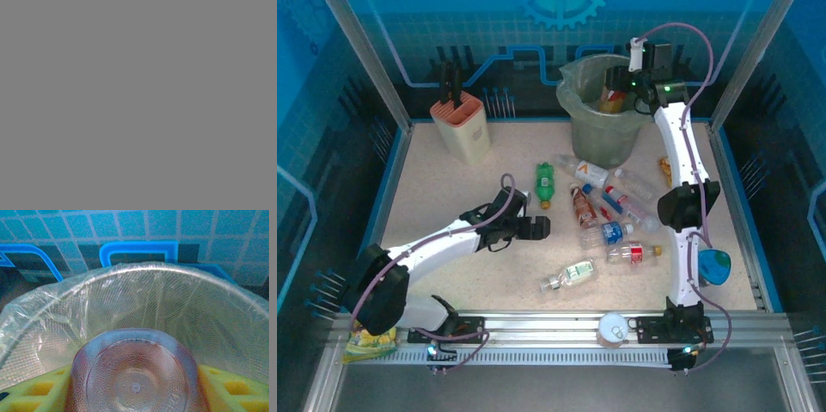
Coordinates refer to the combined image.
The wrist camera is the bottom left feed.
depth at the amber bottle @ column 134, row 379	0.076 m
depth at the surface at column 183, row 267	0.190 m
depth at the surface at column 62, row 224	0.227 m
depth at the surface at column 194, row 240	0.197 m
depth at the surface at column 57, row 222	0.226 m
